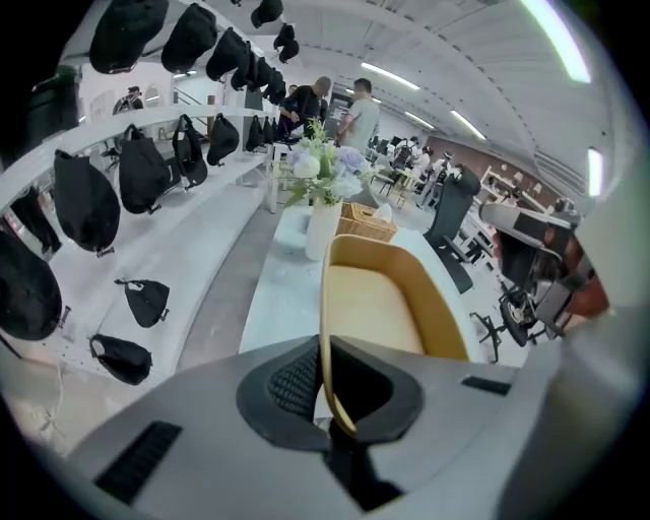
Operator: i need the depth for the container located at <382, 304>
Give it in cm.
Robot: 16.6
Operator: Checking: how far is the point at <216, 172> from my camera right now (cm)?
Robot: 77.9
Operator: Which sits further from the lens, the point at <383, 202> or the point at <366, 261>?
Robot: point at <383, 202>
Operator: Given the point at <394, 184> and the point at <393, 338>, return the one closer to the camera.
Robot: point at <393, 338>
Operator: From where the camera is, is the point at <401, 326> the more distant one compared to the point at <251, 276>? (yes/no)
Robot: No
